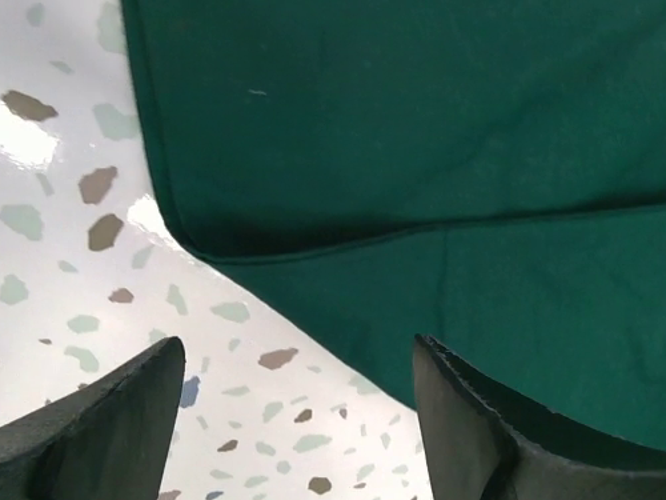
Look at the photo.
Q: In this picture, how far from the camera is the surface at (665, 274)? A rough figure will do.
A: Roughly 35 centimeters.
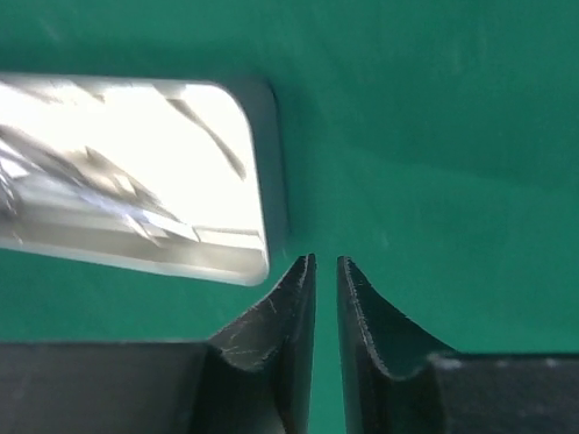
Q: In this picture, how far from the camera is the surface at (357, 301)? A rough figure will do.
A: Roughly 10 centimeters.
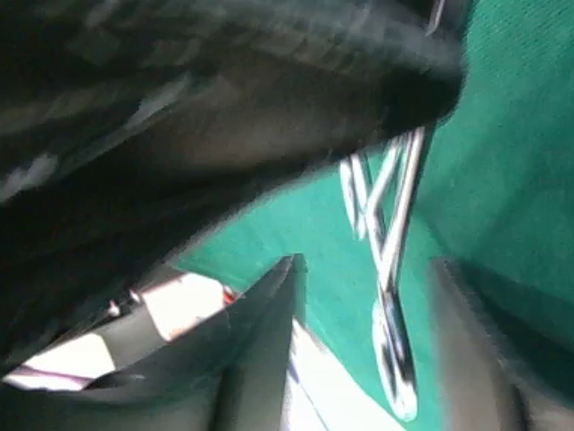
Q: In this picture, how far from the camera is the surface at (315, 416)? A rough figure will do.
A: Roughly 37 centimeters.
